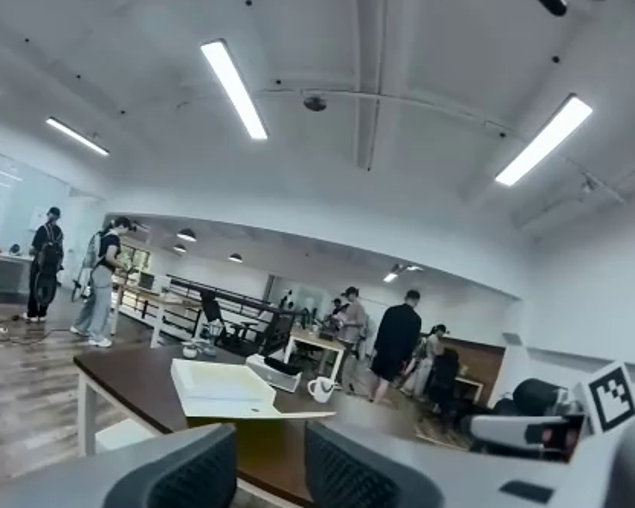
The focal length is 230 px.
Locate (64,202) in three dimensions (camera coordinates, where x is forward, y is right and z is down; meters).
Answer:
(3.178, -5.158, -1.497)

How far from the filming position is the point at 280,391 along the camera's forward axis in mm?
841

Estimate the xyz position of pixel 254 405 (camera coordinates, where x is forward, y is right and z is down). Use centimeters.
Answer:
(62.9, -19.6, 49.8)

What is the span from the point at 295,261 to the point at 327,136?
3.034 meters

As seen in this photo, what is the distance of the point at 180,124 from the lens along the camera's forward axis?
3.483m

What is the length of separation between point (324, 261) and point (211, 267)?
2873 mm

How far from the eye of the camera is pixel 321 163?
12.173 ft

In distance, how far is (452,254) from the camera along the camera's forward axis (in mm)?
3232

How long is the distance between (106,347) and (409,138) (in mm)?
4793

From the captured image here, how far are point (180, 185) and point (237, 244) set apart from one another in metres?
2.151

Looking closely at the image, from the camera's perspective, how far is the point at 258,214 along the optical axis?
3648 millimetres

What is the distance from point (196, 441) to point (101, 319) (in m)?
3.193

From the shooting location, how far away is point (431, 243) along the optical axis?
10.815ft

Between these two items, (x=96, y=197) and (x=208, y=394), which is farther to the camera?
(x=96, y=197)

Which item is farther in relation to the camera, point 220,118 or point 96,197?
point 96,197

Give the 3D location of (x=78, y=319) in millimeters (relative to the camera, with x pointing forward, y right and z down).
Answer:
(1862, -3001, 675)

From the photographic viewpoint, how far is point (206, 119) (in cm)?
336.3

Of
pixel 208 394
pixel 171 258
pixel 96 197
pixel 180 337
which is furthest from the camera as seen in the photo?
pixel 171 258

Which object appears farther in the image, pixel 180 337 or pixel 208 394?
pixel 180 337

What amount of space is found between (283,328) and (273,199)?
7.147 feet

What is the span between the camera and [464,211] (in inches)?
132.54

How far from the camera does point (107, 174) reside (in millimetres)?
3810

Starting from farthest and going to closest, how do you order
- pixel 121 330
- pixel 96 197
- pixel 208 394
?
pixel 96 197, pixel 121 330, pixel 208 394
